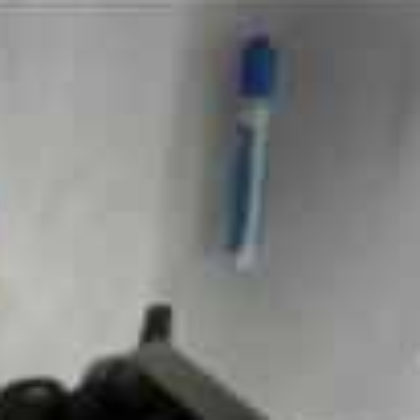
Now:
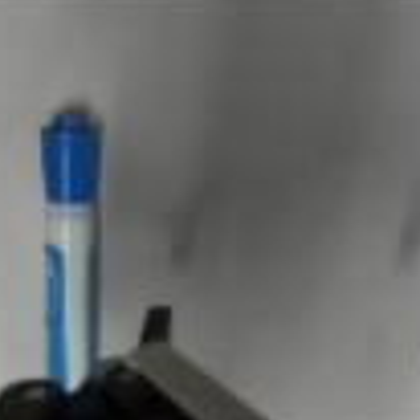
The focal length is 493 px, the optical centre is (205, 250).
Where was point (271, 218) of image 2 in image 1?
[381, 112]
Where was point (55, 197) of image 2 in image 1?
[246, 92]
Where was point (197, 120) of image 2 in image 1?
[335, 44]
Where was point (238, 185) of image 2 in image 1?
[360, 89]
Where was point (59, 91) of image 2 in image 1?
[247, 26]
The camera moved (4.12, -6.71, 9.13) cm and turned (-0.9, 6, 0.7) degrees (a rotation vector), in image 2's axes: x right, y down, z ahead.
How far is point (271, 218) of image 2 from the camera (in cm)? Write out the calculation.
Match in image 1: (381, 112)
Lens distortion: small
With the camera's turn undone = (381, 112) rotated by (0.9, -6, -0.7) degrees = (324, 106)
Disparity in y = 106 - 218 = -112 px
Pixels from centre = 106 - 250 = -144 px
Depth = (focal length * move down - pixels from centre * move ahead) / disparity = (493 * (-6.71) - (-144) * 9.13) / (-112) = (-3308.03 - (-1314.72)) / (-112) = -1993.31 / (-112) = 17.8 cm
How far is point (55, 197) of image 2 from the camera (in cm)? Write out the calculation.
Match in image 1: (246, 92)
Lens distortion: small
With the camera's turn undone = (246, 92) rotated by (0.9, -6, -0.7) degrees = (192, 84)
Disparity in x = 192 - 55 = 137 px
Pixels from centre = 192 - 205 = -13 px
Depth = (focal length * move right - pixels from centre * move ahead) / disparity = (493 * 4.12 - (-13) * 9.13) / 137 = (2031.16 - (-118.69)) / 137 = 2149.85 / 137 = 15.7 cm
